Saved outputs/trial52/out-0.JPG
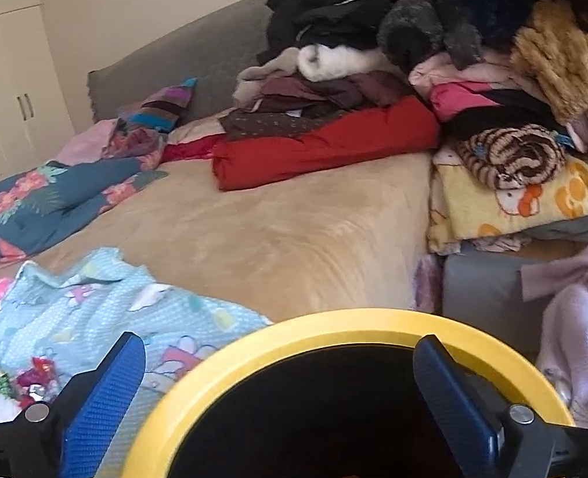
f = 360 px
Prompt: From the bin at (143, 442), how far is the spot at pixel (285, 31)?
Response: Roughly 1041 millimetres.

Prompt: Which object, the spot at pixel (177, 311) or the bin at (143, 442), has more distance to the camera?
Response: The spot at pixel (177, 311).

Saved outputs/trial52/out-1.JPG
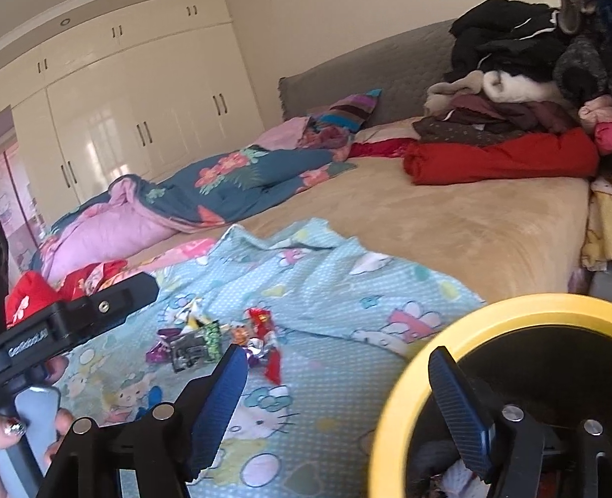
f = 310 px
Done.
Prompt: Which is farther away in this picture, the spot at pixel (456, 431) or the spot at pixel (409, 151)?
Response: The spot at pixel (409, 151).

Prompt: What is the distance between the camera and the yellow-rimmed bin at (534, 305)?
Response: Roughly 197 millimetres.

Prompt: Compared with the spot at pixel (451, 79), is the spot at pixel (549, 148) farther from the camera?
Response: No.

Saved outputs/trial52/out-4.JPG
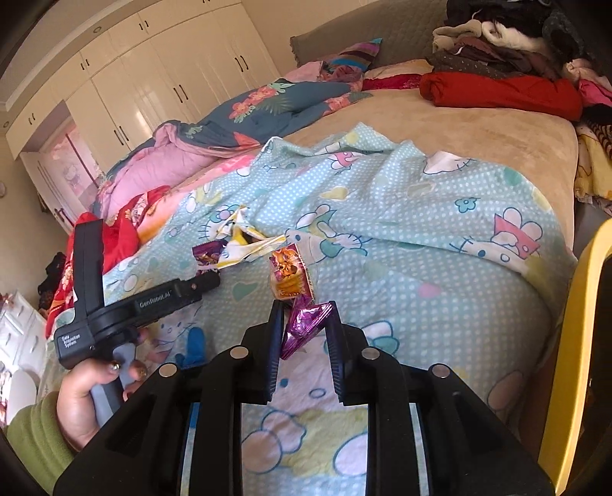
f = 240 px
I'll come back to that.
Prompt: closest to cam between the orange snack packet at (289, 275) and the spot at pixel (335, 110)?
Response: The orange snack packet at (289, 275).

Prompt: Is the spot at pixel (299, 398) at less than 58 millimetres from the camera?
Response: No.

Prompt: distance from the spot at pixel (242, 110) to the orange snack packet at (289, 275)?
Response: Roughly 891 millimetres.

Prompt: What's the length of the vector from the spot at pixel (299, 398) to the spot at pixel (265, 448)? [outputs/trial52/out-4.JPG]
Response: Roughly 42 millimetres.

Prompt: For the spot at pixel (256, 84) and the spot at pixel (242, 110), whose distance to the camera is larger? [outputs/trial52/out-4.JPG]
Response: The spot at pixel (256, 84).

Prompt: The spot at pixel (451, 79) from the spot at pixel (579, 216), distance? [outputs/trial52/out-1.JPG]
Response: Roughly 596 millimetres.

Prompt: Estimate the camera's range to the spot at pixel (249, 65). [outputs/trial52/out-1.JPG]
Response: Roughly 2735 millimetres.

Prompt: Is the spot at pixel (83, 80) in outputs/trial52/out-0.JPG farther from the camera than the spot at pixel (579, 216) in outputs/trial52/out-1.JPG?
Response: Yes.

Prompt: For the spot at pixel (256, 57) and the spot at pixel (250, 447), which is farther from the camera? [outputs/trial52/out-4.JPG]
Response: The spot at pixel (256, 57).

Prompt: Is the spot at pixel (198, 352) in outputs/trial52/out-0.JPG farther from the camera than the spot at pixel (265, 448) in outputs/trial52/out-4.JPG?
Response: Yes.

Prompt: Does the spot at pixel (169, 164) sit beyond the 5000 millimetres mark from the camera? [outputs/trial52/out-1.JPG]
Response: No.

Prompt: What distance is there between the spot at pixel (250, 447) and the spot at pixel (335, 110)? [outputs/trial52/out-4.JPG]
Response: Roughly 958 millimetres.

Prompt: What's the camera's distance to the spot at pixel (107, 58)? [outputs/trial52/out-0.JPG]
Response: Roughly 2051 millimetres.

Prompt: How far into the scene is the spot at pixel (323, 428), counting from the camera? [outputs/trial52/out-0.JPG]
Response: Roughly 297 millimetres.

